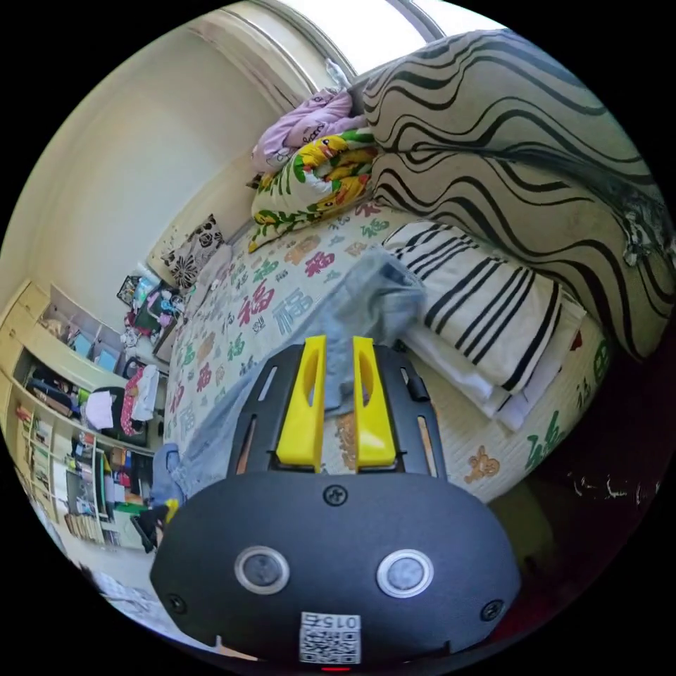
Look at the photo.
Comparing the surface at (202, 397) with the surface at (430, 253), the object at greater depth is the surface at (202, 397).
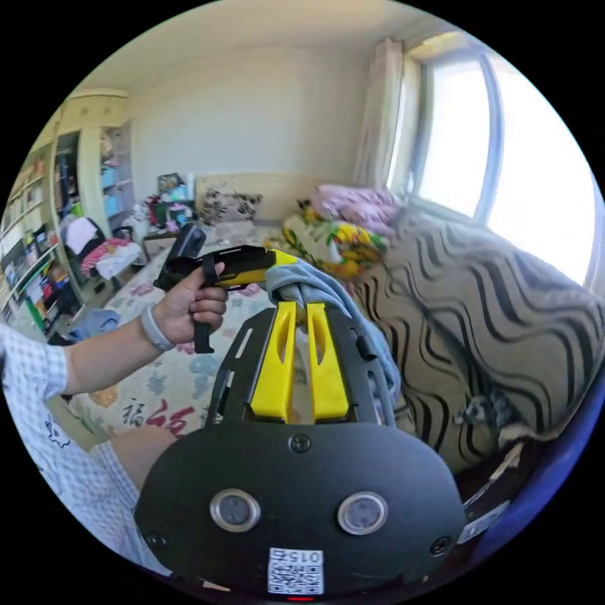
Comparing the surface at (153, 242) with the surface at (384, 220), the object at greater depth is the surface at (153, 242).
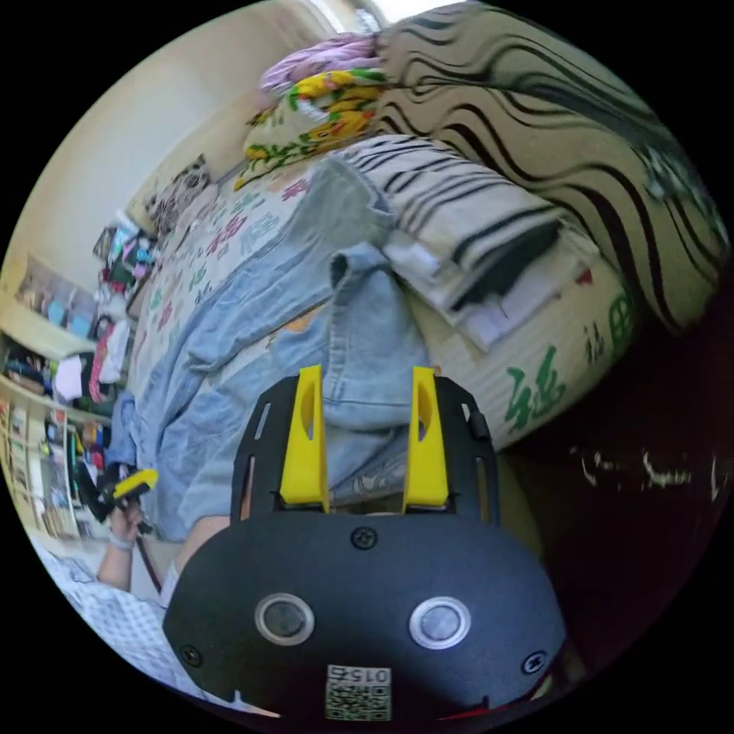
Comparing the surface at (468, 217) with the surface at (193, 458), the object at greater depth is the surface at (193, 458).
